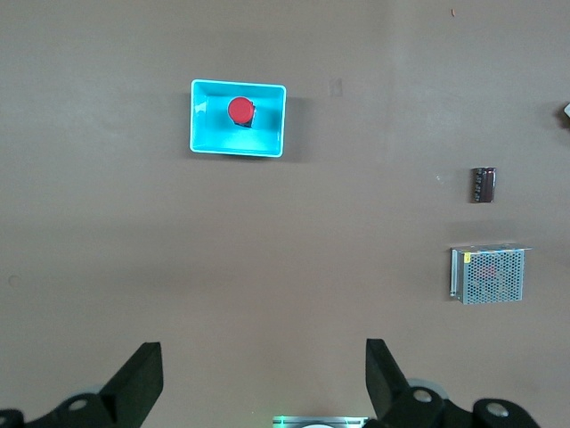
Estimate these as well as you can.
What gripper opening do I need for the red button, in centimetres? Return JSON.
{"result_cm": 3.9}
